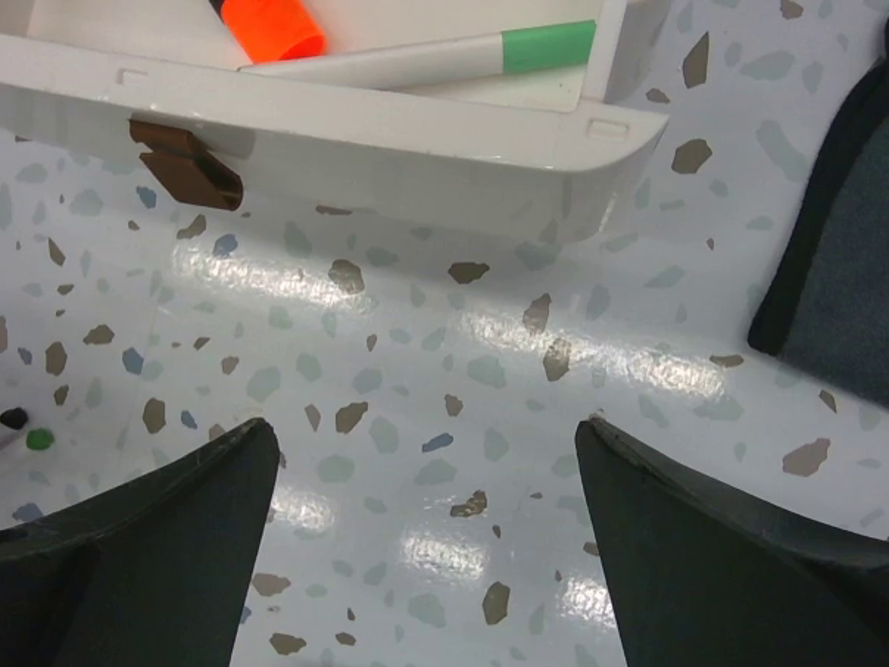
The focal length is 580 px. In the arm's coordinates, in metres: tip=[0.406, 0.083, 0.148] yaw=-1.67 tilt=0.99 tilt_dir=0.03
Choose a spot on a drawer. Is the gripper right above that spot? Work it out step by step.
Drawer: at (524, 155)
Where the gripper would land: (480, 428)
Error right in the image ≈ 0.027 m
Error up in the image ≈ 0.063 m
Image right, in the arm's axes = (cos(yaw), sin(yaw)) = (cos(-1.67), sin(-1.67)) = (-0.099, -0.995)
Image up, in the arm's axes = (-sin(yaw), cos(yaw)) = (0.995, -0.099)
Move = error right * image right + error up * image up = 0.027 * (-0.099, -0.995) + 0.063 * (0.995, -0.099) = (0.060, -0.033) m
Goal = tip + move = (0.406, 0.083) + (0.060, -0.033) = (0.466, 0.050) m
Distance to move = sqrt(0.060^2 + (-0.033)^2) = 0.068 m
Lined up (within 0.02 m)? 0.068 >= 0.02, so no
